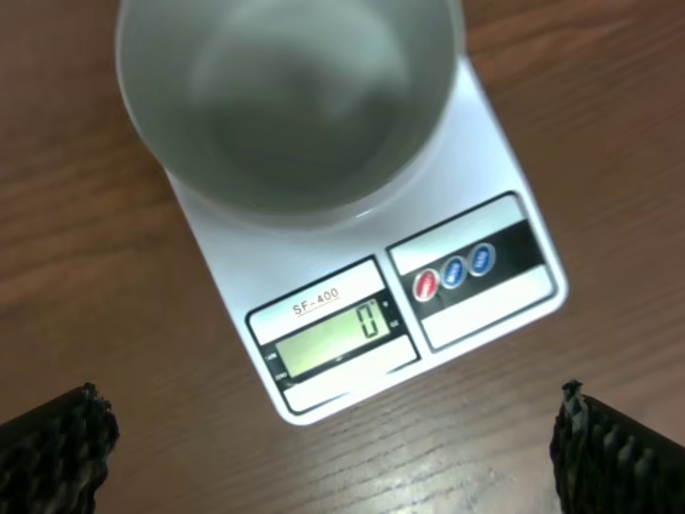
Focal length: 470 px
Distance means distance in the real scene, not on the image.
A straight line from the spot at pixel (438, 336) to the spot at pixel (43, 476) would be 17.4 centimetres long.
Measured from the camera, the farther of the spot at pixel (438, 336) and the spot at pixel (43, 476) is the spot at pixel (438, 336).
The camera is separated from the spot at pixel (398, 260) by 21.8 centimetres.
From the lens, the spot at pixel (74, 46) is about 24.5 centimetres away.
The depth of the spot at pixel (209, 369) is 23.7 centimetres.
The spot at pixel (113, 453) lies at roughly 23.5 centimetres from the camera.
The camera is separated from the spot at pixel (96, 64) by 24.5 centimetres.
